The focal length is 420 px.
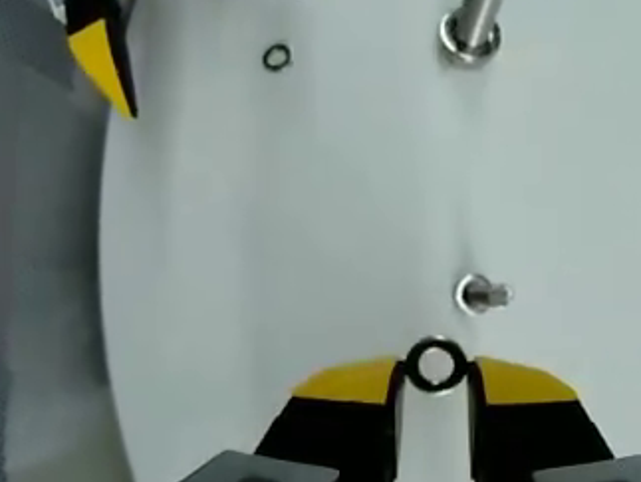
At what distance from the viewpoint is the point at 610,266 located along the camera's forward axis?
191mm

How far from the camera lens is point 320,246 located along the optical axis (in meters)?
0.218

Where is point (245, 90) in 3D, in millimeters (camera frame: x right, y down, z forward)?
(-47, -86, 235)

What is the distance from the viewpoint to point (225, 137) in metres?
0.233

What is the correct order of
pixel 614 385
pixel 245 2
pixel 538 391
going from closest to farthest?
1. pixel 538 391
2. pixel 614 385
3. pixel 245 2

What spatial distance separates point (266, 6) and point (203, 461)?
0.912ft

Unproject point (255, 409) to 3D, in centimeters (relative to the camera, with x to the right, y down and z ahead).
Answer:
(-3.9, 9.1, 21.5)

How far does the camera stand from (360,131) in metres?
0.221

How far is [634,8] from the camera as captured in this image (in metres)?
0.200

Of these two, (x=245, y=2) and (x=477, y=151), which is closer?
(x=477, y=151)

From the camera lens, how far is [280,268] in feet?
0.721

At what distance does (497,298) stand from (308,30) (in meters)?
0.188

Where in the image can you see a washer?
[437, 363]

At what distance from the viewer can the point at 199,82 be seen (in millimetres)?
241

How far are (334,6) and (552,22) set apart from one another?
14.1cm

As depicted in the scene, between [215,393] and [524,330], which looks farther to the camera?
[215,393]

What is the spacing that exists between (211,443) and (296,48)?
234 millimetres

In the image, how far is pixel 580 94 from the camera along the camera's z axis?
202mm
